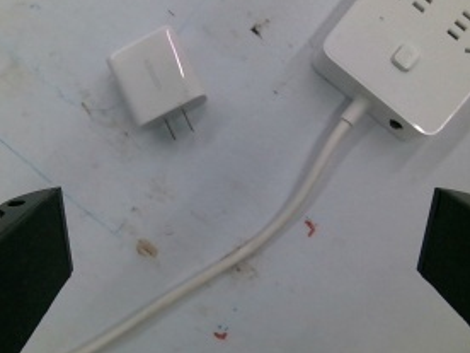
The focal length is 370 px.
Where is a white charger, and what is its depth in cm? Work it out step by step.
Pixel: (159, 82)
Edges: (137, 42), (175, 116)
Apparent size = √((175 - 137)² + (116 - 42)²) = 83 px
True size ≈ 5.0 cm
Depth = focal length × true size / apparent size = 370 × 5.0 / 83 = 22.3 cm
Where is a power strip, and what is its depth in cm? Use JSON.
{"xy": [418, 46], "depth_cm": 21.1}
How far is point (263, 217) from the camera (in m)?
0.25
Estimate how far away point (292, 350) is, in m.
0.26
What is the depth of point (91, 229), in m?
0.26
